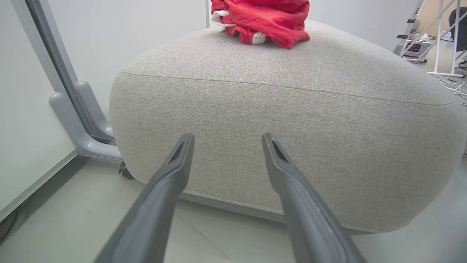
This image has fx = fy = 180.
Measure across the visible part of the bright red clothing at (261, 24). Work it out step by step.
Physical size ≈ 15.7 cm
Edges: (216, 24), (304, 24)
Apparent size = 304 - 216 = 88 px
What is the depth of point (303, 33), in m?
0.30
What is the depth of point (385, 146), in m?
0.21
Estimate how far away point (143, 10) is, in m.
0.68
